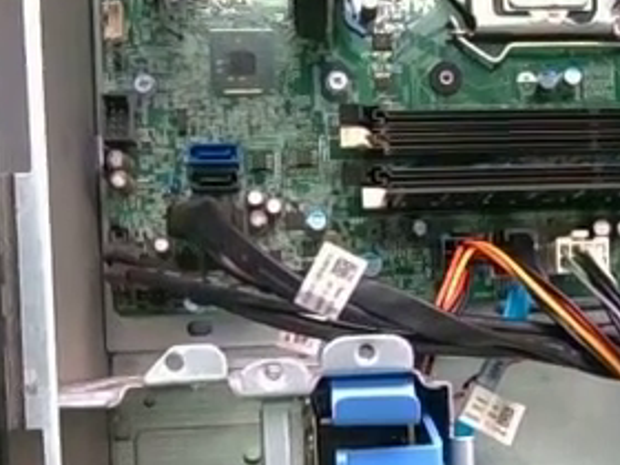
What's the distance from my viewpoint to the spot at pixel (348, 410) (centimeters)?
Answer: 16.2 cm
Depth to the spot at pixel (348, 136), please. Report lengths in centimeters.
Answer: 29.5 cm
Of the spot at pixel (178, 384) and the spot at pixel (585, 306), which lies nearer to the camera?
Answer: the spot at pixel (178, 384)
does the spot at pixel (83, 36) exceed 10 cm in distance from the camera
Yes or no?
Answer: yes
